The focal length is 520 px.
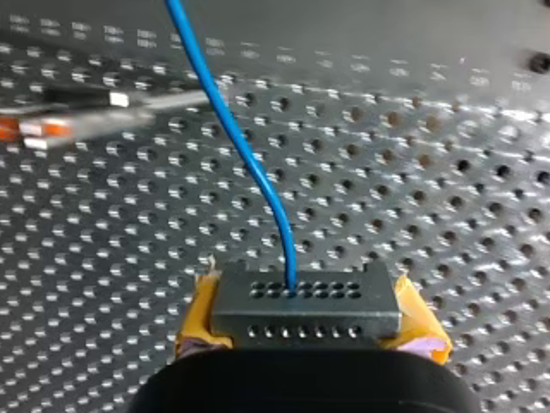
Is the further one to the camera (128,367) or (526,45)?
(128,367)

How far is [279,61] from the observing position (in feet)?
0.921

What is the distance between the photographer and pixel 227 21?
0.282 meters

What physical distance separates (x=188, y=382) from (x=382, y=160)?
0.223m

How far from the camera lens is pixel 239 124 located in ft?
0.971

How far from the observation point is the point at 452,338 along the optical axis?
0.299m

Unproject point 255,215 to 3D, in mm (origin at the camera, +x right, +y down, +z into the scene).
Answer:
(-12, 6, 310)

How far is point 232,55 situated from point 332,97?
59mm

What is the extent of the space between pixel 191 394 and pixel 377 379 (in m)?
0.027

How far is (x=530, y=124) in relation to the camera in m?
0.258

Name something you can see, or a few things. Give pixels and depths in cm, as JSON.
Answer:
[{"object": "grey rectangular connector", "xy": [306, 302], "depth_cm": 11.4}]

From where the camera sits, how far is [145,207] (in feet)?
1.069

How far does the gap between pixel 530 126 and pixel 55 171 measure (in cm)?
27.9

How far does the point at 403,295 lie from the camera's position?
4.82 inches

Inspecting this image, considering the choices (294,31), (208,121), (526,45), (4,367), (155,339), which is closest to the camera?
(526,45)

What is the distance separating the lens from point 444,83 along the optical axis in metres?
0.263

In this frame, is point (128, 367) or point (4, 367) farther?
point (4, 367)

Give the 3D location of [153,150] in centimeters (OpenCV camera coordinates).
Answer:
(-7.3, -3.3, 31.5)
